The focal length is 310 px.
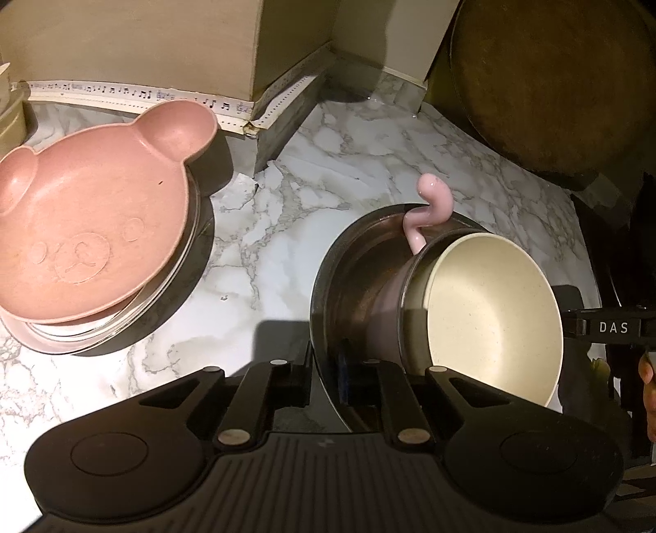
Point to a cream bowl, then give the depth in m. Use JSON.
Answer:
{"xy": [496, 316], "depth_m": 0.167}

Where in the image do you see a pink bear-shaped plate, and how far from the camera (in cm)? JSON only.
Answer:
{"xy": [94, 230], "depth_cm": 18.9}

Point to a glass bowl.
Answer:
(349, 279)

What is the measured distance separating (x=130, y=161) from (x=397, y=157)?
0.938 ft

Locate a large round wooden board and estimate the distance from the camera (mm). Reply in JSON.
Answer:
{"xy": [554, 82], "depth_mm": 278}

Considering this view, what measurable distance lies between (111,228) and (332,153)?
0.234m

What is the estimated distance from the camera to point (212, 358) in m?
0.191

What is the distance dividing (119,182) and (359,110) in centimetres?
32.1

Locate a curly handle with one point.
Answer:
(431, 205)

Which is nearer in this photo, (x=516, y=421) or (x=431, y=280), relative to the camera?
(x=516, y=421)

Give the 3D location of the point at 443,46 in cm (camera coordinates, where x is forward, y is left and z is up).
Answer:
(32.4, -16.9, 31.9)

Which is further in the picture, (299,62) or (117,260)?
(299,62)

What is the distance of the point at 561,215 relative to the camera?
395 mm

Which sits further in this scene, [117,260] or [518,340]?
[117,260]

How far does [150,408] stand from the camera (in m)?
0.064

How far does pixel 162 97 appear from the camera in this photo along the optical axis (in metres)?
0.227

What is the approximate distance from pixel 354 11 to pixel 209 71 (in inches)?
9.85

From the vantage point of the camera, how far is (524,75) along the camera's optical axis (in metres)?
0.292

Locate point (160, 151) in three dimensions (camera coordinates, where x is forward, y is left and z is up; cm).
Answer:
(20.7, 13.1, 9.7)

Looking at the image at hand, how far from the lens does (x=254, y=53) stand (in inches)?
7.21

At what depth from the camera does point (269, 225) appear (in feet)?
0.834

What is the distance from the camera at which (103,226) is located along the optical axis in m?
0.192
